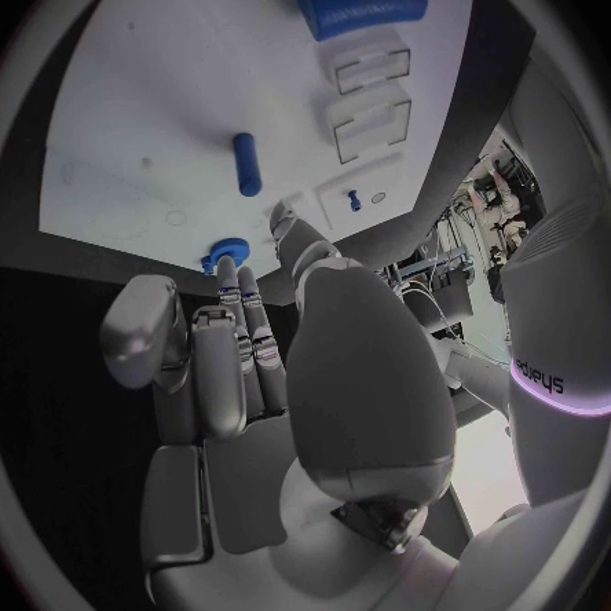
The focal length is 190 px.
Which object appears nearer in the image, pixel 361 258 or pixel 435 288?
pixel 361 258

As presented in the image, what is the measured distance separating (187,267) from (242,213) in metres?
0.133

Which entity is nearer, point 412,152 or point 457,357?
point 412,152

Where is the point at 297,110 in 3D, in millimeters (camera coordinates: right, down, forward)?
(-4, -116, 110)

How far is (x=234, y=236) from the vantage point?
0.233 metres

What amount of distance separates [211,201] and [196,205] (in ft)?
0.053

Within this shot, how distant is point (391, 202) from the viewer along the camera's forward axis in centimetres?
26.3

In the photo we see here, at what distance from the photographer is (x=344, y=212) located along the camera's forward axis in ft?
0.835

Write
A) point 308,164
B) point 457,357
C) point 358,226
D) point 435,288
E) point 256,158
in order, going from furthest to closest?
point 435,288
point 457,357
point 358,226
point 308,164
point 256,158

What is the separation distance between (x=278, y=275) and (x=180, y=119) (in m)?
0.396

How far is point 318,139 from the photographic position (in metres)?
0.139

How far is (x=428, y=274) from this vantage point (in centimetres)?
130.7

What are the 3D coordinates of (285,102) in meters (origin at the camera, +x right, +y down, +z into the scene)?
(-0.013, -0.116, 0.101)

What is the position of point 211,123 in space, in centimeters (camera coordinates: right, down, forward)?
(-6.4, -10.1, 9.4)

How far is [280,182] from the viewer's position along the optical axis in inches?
6.88

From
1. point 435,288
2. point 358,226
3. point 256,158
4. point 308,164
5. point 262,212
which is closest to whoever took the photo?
point 256,158

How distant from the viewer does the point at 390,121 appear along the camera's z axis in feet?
0.370

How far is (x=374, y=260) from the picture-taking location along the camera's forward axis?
57.0cm

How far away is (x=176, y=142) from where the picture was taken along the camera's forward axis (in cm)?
9.3

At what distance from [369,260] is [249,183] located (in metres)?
0.504

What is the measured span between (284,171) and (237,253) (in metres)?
0.124

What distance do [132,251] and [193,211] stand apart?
4.03 inches

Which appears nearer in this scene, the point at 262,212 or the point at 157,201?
the point at 157,201
